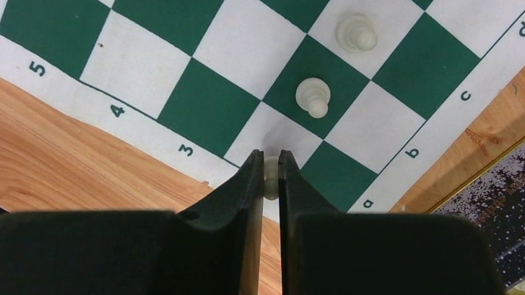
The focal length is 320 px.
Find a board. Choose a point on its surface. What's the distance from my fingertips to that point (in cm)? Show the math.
Where the fingertips would meet: at (273, 158), depth ≈ 14.9 cm
Board: at (198, 53), depth ≈ 13.9 cm
Ahead = object depth - fingertip depth = 13.9 - 14.9 = -1.0 cm
Right of the fingertips ≈ -3.3 cm
Down from the fingertips ≈ -4.8 cm
Total distance = sqrt(ahead^2 + right^2 + down^2) = sqrt((-1.0)^2 + (-3.3)^2 + (-4.8)^2) = 5.9 cm
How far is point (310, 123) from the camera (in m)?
0.154
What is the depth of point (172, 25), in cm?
13.4
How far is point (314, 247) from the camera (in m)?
0.031
